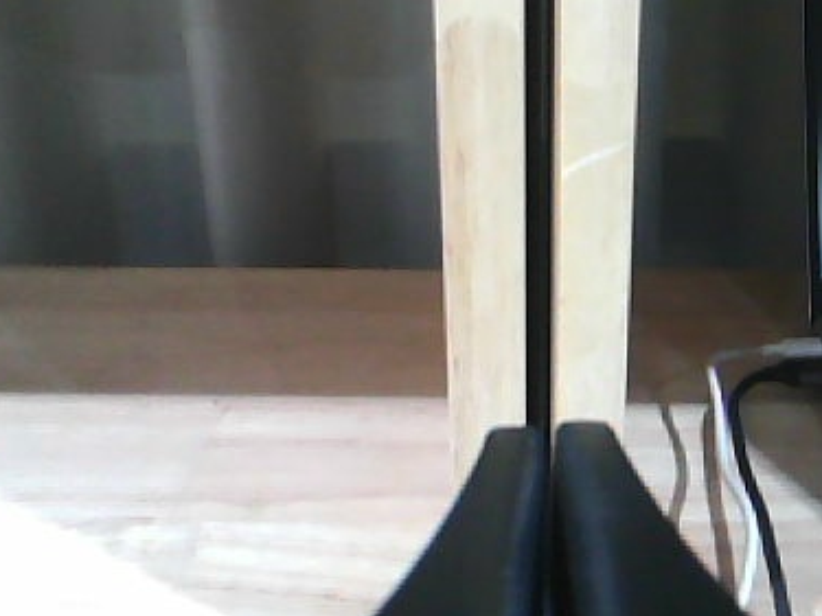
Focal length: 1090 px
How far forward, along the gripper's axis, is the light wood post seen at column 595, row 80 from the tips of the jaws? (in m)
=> ~0.083m
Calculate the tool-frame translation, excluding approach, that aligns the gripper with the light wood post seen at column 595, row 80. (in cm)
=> 1.1cm to the right, 2.8cm up
